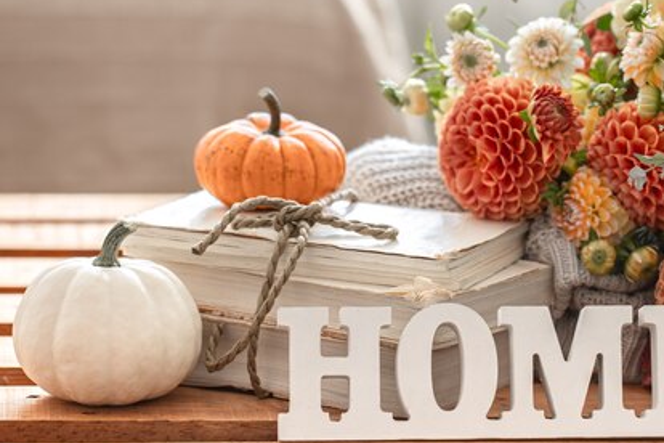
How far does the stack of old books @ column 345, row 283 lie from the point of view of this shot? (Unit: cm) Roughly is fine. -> Estimated at 124 cm.
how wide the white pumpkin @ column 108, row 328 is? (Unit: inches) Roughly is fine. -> Somewhere near 4 in.
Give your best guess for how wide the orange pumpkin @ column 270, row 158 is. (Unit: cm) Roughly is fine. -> The orange pumpkin @ column 270, row 158: about 9 cm.
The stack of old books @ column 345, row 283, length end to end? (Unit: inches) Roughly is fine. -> 10 in end to end.
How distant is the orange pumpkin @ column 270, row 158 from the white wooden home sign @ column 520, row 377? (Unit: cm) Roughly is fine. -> approx 25 cm
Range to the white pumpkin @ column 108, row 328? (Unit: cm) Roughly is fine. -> 119 cm from the camera.
